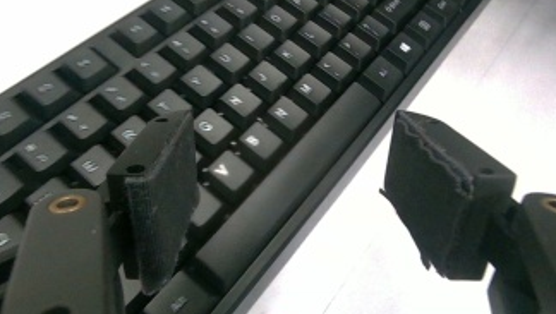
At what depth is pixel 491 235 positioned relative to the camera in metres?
0.079

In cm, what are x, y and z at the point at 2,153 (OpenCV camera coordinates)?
(-10.5, -0.1, 13.8)

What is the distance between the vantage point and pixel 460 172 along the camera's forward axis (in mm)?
81

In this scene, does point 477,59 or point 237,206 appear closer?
point 237,206

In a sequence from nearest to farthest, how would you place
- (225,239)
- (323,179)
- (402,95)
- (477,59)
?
(225,239), (323,179), (402,95), (477,59)

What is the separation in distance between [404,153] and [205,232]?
75 millimetres

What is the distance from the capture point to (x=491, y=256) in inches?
3.12

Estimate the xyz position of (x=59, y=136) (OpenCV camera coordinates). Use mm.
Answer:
(-86, -8, 143)

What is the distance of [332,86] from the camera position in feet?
0.588

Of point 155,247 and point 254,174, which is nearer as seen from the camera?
point 155,247

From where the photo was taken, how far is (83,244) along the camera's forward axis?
0.212ft

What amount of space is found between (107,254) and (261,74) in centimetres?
12.2

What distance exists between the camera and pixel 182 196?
97mm

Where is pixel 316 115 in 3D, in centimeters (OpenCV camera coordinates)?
(1.7, -1.8, 17.1)

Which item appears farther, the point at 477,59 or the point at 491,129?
the point at 477,59

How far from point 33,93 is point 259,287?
0.390 ft

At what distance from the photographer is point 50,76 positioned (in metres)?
0.152

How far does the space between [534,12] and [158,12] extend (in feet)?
0.820

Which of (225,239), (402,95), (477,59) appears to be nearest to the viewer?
(225,239)

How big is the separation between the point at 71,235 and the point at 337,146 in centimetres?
11.7

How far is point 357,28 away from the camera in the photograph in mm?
198

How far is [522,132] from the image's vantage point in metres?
0.208

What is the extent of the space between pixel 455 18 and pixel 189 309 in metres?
0.212
